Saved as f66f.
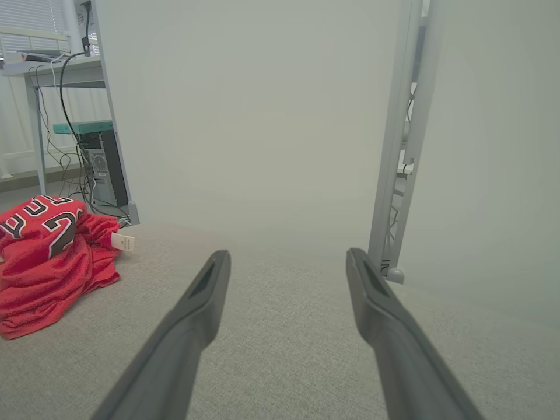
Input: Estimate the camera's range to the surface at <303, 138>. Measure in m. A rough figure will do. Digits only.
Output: 0.70
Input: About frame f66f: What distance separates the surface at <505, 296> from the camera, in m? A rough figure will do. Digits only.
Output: 0.56
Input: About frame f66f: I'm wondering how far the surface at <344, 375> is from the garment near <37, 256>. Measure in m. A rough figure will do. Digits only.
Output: 0.36
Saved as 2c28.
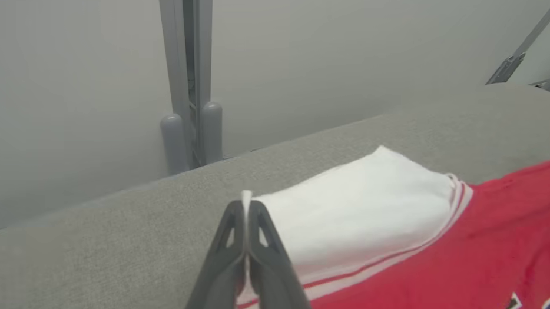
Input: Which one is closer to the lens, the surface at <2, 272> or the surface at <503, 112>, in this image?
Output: surface at <2, 272>
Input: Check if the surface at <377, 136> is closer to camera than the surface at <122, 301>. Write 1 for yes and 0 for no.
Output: 0
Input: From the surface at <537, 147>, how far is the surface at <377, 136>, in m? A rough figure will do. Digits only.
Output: 0.25
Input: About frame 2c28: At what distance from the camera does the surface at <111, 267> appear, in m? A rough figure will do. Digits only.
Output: 0.18
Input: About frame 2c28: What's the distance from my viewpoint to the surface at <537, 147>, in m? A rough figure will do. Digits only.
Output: 0.42
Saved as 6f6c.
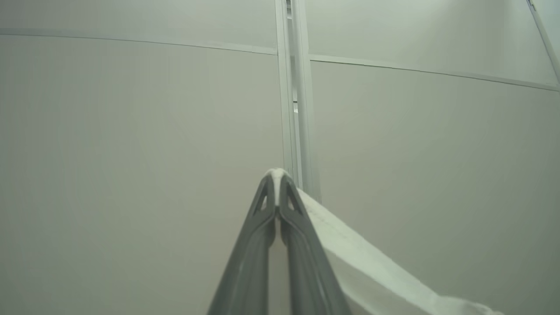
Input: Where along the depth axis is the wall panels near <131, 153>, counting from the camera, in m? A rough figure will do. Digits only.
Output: 0.38
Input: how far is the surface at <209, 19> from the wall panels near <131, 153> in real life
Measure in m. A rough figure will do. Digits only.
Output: 0.34
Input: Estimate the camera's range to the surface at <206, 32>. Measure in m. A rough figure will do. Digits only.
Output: 0.46
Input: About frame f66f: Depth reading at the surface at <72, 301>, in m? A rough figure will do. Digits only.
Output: 0.33
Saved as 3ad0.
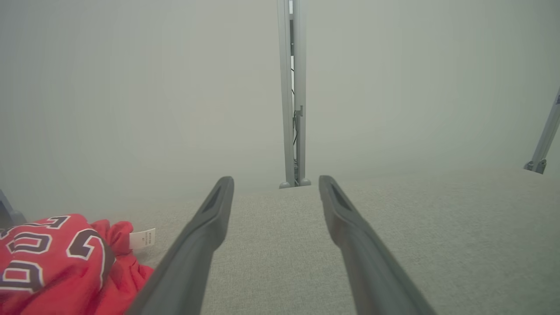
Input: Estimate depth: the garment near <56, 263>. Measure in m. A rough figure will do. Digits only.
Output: 0.18
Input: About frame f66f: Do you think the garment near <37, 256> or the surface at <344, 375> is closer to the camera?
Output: surface at <344, 375>
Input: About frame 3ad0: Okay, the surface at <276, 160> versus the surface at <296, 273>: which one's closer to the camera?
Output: surface at <296, 273>
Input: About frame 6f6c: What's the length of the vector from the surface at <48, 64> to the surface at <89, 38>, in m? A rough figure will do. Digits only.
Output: 0.09
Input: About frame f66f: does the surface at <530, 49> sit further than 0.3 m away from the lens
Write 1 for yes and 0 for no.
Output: 1
